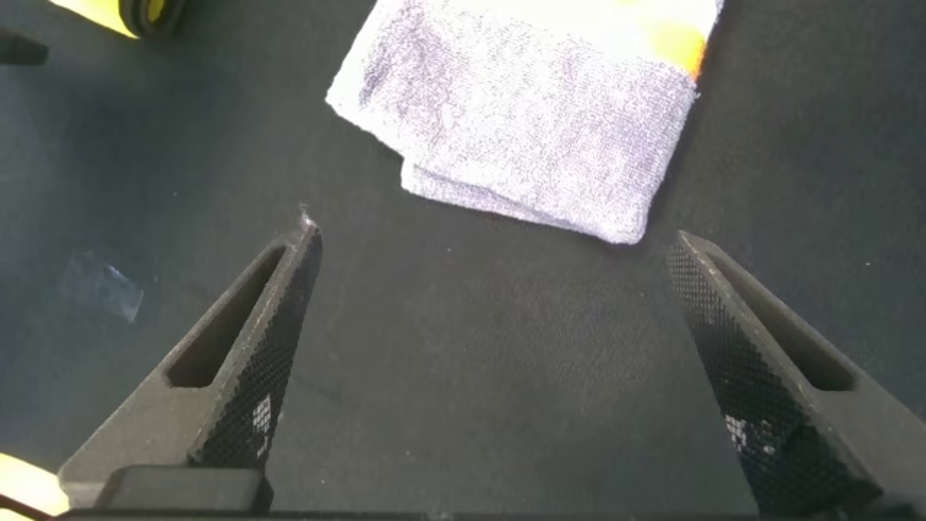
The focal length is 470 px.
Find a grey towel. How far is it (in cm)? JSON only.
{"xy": [528, 115], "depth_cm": 23.5}
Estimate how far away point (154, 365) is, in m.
0.320
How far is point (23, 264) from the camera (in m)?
0.327
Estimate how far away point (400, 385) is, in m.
0.299
